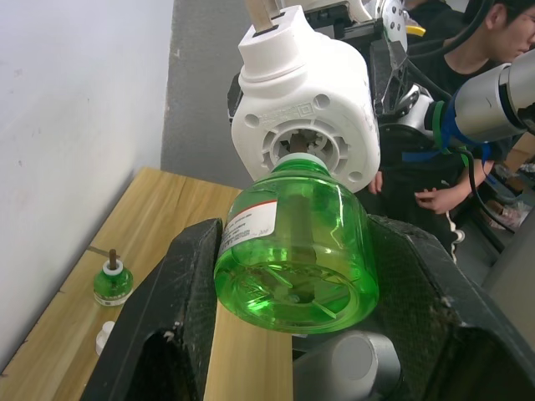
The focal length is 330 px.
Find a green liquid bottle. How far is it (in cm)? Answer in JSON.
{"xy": [292, 242], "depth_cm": 7.6}
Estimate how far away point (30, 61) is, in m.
0.262
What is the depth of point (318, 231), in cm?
8.0
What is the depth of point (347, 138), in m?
0.116
